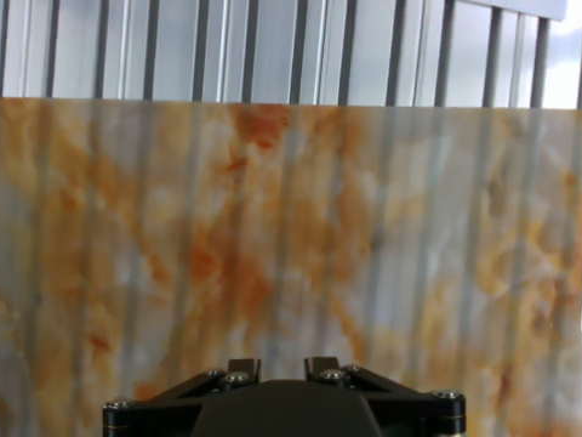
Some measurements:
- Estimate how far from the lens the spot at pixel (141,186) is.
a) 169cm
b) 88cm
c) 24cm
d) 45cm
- d
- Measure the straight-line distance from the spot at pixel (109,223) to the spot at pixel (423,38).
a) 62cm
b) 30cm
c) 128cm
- b
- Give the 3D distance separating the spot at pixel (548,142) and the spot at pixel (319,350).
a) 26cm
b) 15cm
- a
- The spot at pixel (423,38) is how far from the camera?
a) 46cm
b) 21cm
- a
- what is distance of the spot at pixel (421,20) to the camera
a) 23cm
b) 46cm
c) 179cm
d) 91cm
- b
